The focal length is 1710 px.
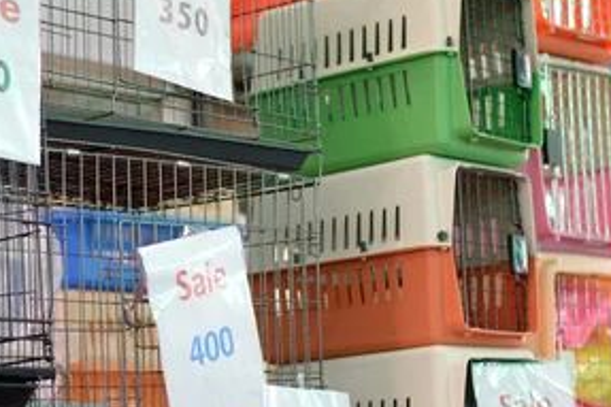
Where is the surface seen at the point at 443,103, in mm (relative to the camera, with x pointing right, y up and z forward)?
(251, 182, 3148)

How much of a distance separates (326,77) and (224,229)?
705 millimetres

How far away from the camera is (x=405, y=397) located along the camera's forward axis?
123 inches

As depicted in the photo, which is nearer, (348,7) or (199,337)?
(199,337)

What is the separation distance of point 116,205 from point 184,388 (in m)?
0.53

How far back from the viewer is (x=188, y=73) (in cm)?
271

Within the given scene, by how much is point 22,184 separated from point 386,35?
808 mm

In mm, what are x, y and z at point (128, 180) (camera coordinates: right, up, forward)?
(-290, 39, 2799)

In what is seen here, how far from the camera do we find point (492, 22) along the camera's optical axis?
10.9 feet

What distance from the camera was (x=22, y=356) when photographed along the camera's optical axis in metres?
2.46

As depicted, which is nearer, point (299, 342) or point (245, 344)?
point (245, 344)

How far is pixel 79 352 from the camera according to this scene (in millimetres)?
2881

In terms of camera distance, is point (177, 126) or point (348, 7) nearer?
point (177, 126)

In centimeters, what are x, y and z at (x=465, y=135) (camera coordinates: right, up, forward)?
(29, 12, 317)

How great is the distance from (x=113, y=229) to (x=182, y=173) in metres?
0.16

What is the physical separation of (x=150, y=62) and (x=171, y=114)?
2.13 feet

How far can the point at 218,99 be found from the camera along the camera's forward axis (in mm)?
2853

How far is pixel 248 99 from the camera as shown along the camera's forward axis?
10.8 feet

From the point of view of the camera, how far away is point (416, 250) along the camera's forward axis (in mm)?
3135

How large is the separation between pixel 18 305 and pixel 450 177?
0.89 m

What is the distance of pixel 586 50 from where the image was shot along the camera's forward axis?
12.0ft
